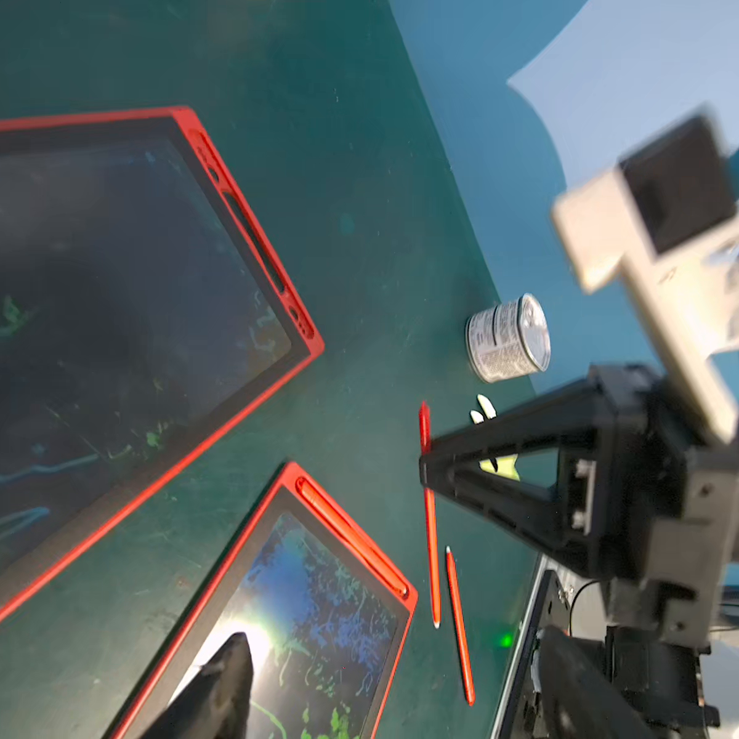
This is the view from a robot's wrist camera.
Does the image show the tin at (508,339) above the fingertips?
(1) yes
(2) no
(1)
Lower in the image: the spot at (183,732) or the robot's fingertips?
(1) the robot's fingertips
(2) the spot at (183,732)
(2)
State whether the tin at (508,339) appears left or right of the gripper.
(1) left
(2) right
(2)
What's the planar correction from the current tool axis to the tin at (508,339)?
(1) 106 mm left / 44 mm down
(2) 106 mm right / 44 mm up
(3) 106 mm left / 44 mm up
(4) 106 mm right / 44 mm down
(4)
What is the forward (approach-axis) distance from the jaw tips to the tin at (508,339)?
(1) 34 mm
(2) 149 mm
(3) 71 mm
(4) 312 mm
(4)
